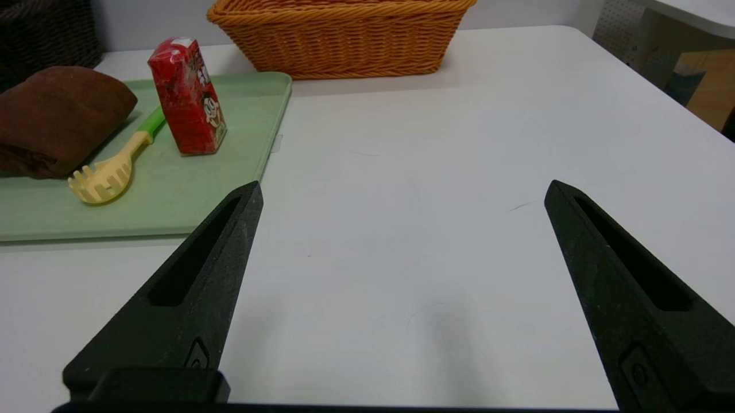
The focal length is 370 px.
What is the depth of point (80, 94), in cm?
33.7
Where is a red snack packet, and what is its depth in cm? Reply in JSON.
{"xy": [190, 104], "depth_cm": 30.5}
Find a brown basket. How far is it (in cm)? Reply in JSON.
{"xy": [314, 39], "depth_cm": 41.1}
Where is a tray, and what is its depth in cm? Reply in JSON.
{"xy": [180, 184], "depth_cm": 31.2}
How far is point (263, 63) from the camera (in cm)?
44.7
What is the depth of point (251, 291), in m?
0.229
